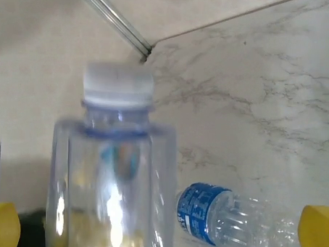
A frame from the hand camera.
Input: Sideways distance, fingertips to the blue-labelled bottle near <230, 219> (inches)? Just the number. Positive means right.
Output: +3.0
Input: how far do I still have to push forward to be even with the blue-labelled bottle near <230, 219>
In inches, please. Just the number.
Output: 6.2
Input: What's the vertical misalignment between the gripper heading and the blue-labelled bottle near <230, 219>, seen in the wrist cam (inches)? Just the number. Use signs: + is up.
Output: -6.3
